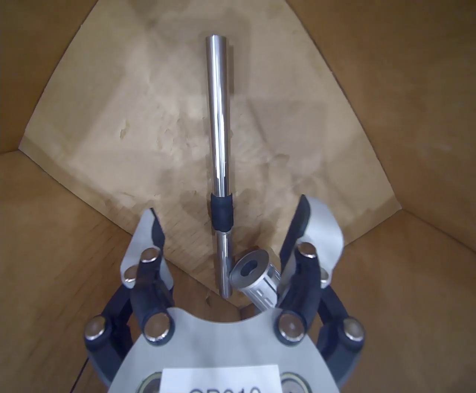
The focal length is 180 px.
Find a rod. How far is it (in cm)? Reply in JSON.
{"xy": [218, 100], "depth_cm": 12.0}
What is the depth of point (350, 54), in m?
0.099
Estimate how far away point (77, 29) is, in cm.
10.8
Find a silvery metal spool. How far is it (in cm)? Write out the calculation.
Pixel: (253, 276)
Endpoints: (246, 295), (272, 265)
Size in the image = √((272 − 246)² + (295 − 265)²) = 40 px
True size ≈ 3.6 cm
Distance = focal length × true size ÷ size in the image = 180 × 3.6 ÷ 40 = 16.2 cm
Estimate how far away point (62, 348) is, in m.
0.089
